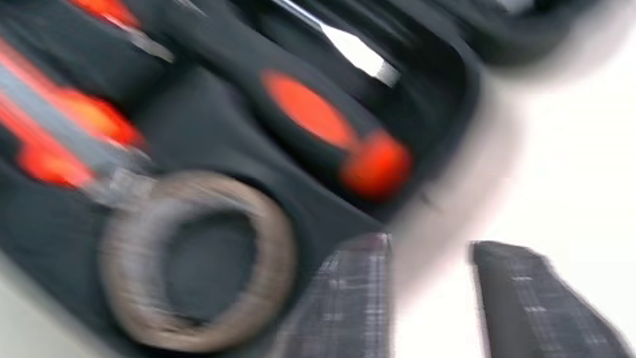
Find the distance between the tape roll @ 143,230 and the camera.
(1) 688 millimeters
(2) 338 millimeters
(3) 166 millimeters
3

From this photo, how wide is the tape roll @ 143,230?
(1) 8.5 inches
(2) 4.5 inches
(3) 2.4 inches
3

